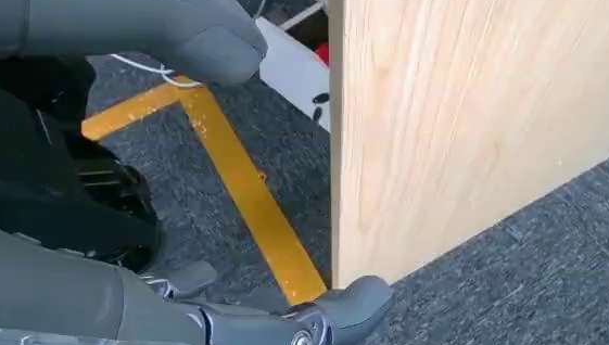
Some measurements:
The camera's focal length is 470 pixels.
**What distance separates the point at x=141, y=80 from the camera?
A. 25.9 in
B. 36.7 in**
B

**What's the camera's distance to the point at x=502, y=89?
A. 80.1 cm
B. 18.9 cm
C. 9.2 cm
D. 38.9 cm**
D

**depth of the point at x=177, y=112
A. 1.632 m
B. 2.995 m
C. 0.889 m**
C

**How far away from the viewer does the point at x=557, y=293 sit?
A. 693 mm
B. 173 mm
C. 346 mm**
A

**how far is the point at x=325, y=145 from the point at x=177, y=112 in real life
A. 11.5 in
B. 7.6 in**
A

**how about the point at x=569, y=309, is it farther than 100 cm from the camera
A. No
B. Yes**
A

